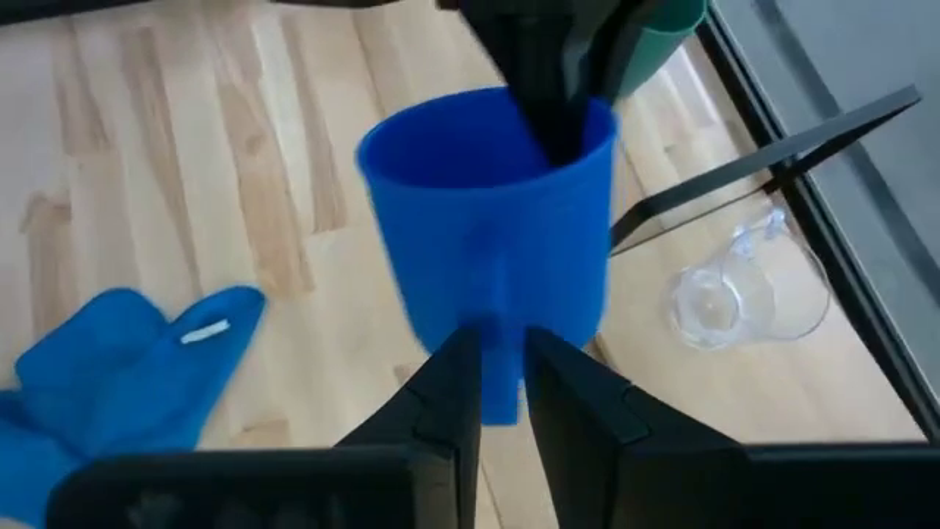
the blue mug at (494, 219) is the destination; in depth from the camera, the blue cloth at (115, 397) goes closer
Moving the blue mug at (494, 219) over to the blue cloth at (115, 397) requires a horizontal shift in the frame to the left.
The blue mug at (494, 219), compared to the dark green cup at (651, 56), appears on the left side in the image.
Judged by distance to the camera, the dark green cup at (651, 56) versus the blue mug at (494, 219) is farther.
Considering only the image's vertical axis, the way the dark green cup at (651, 56) lies from the blue mug at (494, 219) is up.
Toward the blue mug at (494, 219), the blue cloth at (115, 397) must move in the image in this vertical direction: up.
